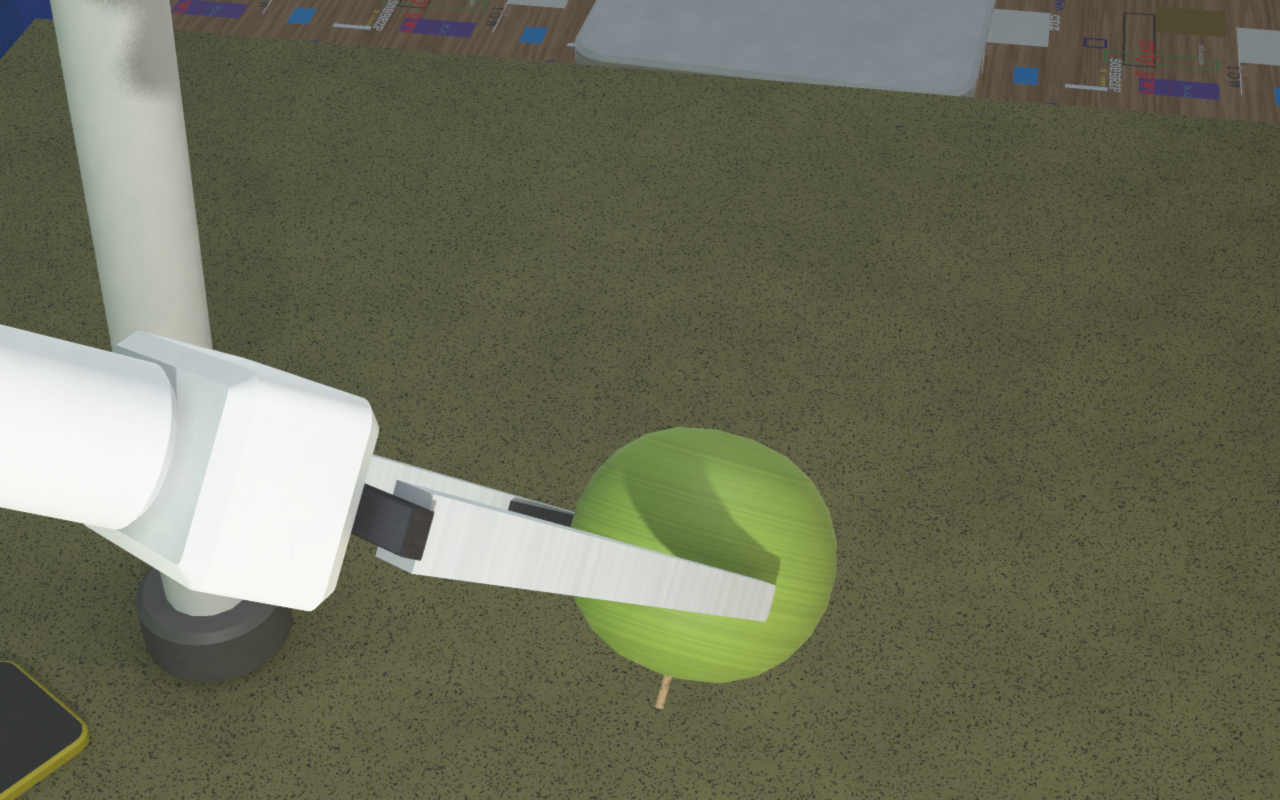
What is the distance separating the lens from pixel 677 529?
52.6cm

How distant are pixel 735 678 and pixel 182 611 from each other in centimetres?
47.9

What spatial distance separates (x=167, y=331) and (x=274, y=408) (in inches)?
16.19

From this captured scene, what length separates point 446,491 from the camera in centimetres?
55.9

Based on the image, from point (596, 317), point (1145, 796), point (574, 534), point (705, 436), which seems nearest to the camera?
point (574, 534)

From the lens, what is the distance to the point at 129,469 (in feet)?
1.447

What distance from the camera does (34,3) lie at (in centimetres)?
238.8

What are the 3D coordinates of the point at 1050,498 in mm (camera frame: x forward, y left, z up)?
(1056, -222, -53)

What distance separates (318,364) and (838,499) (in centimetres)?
32.2

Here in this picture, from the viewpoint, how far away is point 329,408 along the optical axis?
1.453 feet

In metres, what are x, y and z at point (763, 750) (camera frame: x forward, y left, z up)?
(0.929, -0.059, -0.167)

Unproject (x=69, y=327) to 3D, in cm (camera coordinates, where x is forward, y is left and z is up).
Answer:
(118.8, 34.6, 4.4)

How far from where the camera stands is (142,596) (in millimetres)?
966

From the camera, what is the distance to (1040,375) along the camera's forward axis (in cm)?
113.5

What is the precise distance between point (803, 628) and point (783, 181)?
2.545ft

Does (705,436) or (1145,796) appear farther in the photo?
(1145,796)

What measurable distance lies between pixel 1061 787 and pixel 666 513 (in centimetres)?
45.1

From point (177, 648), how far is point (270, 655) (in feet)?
0.155

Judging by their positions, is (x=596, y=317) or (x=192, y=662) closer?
(x=192, y=662)

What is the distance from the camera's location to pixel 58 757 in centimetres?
92.6

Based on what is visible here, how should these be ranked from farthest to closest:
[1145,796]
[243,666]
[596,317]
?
1. [596,317]
2. [243,666]
3. [1145,796]

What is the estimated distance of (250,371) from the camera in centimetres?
43.7
